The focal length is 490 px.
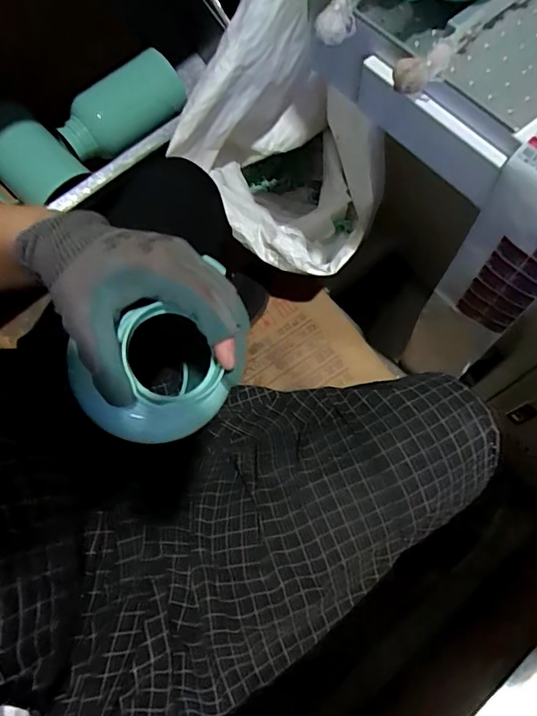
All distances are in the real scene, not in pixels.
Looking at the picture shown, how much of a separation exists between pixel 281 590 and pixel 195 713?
0.141 meters

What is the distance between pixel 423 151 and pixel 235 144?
0.586m

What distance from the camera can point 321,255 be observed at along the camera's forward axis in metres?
1.020

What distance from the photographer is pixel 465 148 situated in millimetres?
513

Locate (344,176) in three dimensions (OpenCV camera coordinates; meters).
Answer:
(0.159, -0.376, 1.015)

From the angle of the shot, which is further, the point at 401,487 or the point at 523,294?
the point at 523,294

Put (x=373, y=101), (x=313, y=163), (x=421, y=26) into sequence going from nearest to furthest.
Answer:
(x=421, y=26) < (x=373, y=101) < (x=313, y=163)

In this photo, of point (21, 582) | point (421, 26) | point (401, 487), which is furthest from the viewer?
point (421, 26)

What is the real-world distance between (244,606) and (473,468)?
0.794 feet

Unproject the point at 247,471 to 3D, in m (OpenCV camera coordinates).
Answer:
(-0.021, 0.112, 0.482)

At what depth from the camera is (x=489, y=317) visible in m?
0.636

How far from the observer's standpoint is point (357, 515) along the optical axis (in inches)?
17.01

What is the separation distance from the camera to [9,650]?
251mm

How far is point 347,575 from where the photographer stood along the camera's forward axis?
0.447 metres

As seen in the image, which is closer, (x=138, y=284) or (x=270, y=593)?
(x=138, y=284)

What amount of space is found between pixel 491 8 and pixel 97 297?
48.7 centimetres

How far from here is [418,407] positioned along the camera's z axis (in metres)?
0.451

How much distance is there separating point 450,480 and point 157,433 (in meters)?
0.261

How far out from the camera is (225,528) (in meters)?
0.456

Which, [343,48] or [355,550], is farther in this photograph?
[343,48]

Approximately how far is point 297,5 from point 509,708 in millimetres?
884

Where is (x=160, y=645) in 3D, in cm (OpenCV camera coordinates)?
(-9.1, 24.2, 41.1)

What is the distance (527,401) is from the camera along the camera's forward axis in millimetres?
725
